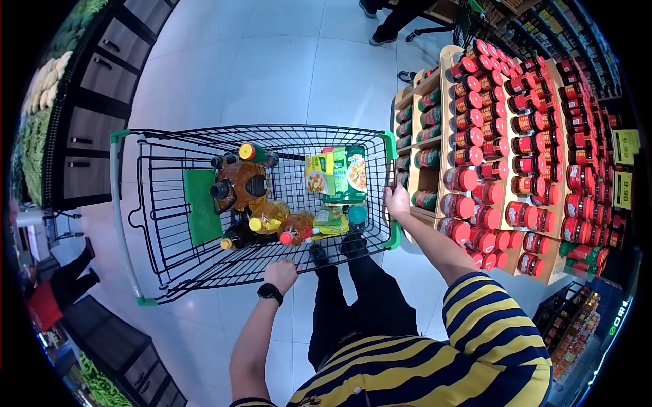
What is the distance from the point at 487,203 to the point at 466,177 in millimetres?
143

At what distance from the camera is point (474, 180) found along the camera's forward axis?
1.885 feet

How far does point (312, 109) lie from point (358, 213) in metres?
0.794

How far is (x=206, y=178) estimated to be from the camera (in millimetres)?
652

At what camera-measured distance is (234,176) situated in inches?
24.42

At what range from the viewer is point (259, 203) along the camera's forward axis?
2.580 ft

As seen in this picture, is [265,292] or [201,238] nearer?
[265,292]

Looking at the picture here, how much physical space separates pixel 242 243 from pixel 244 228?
0.181 ft

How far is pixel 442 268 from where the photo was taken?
14.12 inches

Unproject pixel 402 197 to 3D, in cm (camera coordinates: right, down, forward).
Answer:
(21.0, -1.1, 56.5)

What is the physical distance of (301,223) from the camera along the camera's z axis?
2.304 feet

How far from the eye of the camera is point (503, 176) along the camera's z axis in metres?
0.512

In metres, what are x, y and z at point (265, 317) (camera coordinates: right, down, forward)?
(-0.141, 0.263, 0.405)

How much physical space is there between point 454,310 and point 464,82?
0.736 meters

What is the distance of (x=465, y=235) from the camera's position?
1.925 feet

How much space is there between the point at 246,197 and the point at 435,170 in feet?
2.637

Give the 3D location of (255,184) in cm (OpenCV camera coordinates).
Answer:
(-26.0, -6.1, 71.4)

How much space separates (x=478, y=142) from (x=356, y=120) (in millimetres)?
826

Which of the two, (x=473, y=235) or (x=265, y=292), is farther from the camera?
(x=473, y=235)

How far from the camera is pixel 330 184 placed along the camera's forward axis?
0.738m
